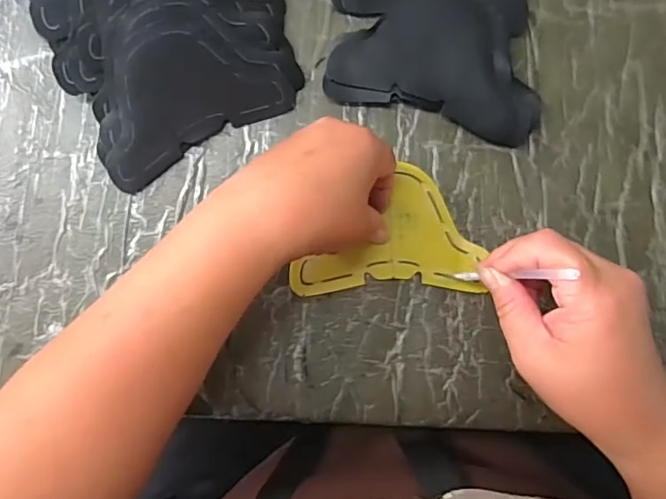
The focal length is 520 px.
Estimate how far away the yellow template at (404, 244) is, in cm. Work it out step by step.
Endpoints: (289, 265), (478, 264)
Real span ~ 12.9 cm
Span in the image = sqrt((478 - 289)**2 + (265 - 264)**2) = 189 px
Depth = focal length * real span / span in the image = 520 * 12.9 / 189 = 35.5 cm
